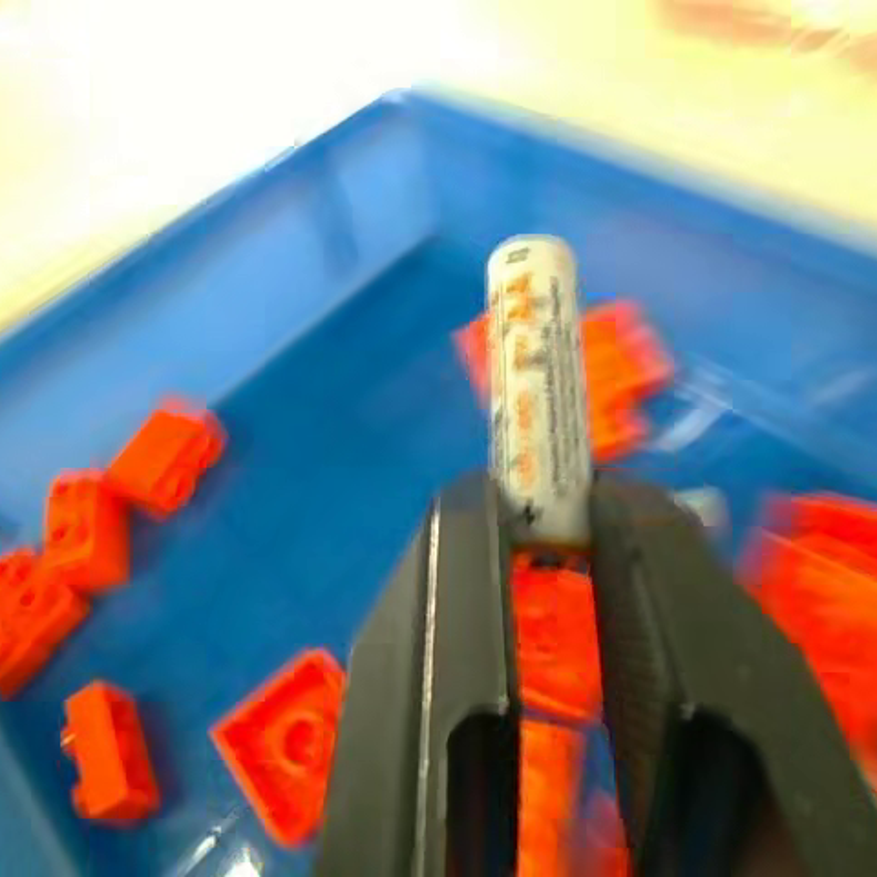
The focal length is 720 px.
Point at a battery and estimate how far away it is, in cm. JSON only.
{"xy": [539, 452], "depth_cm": 9.6}
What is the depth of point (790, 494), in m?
0.180
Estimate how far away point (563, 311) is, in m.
0.110
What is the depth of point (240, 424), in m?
0.237
